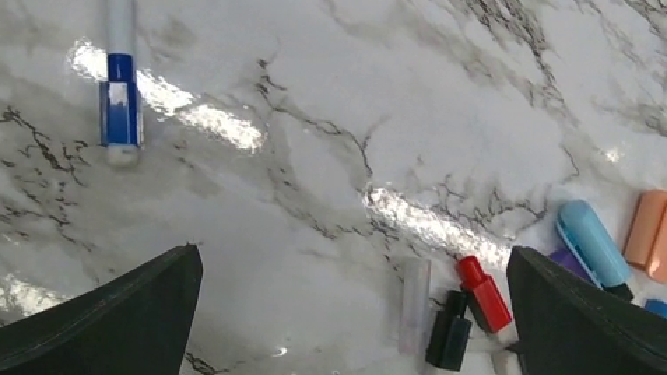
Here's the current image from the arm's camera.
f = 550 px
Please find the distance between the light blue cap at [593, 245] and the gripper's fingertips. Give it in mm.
145 millimeters
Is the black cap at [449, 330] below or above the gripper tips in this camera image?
below
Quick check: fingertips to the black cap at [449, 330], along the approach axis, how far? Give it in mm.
25 millimeters
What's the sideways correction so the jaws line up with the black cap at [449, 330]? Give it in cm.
right: 3.8 centimeters
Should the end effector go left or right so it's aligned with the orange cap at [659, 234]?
right
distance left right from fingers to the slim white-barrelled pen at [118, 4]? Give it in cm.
left: 9.0 centimeters
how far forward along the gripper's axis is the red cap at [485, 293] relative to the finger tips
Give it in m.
0.039 meters
